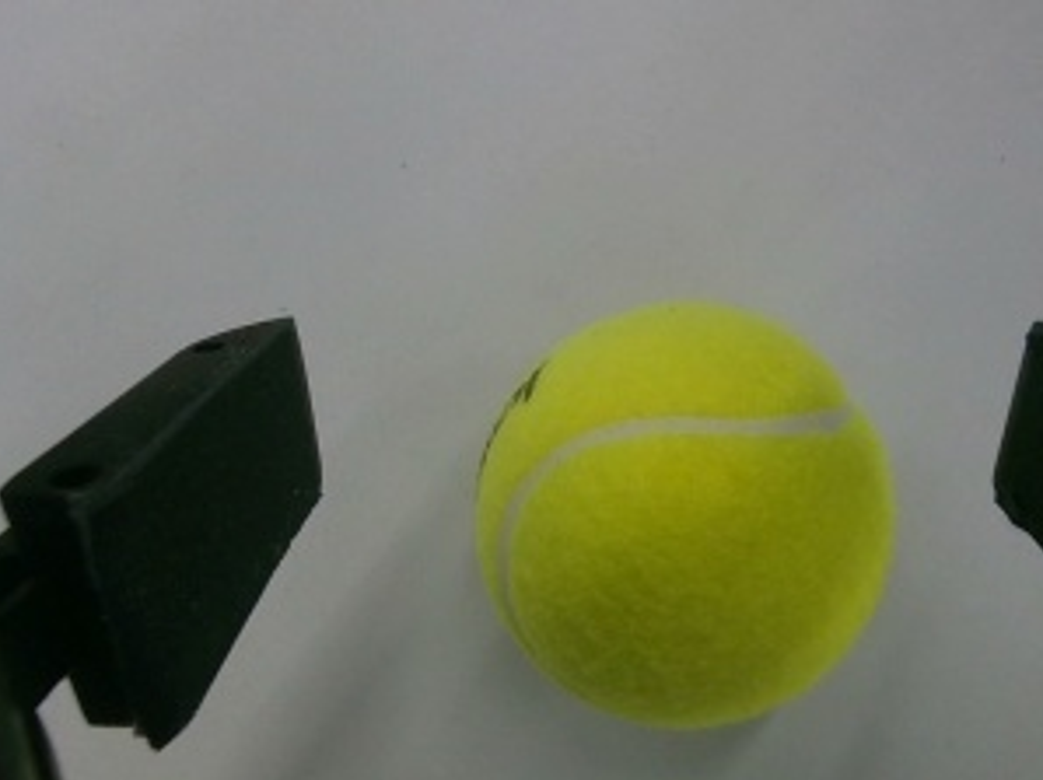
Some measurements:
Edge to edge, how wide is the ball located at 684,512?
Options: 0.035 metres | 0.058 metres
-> 0.058 metres
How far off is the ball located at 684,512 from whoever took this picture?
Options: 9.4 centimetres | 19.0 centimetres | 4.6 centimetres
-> 9.4 centimetres
